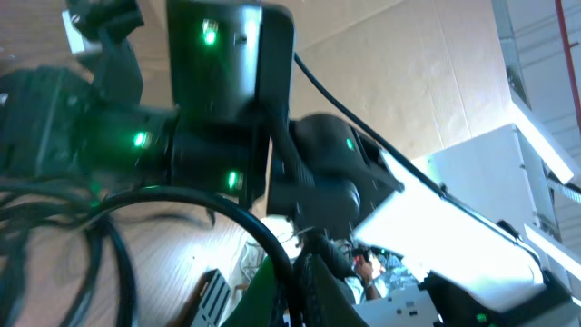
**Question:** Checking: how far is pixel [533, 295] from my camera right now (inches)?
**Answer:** 9.4 inches

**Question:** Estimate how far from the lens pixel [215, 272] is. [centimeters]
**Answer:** 56.7 centimeters

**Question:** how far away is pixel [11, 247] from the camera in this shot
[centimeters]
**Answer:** 29.0 centimeters

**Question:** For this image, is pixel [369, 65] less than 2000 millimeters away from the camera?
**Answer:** yes

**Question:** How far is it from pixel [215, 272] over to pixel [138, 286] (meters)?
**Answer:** 0.175 meters

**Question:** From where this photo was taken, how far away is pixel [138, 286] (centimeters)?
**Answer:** 41.0 centimeters

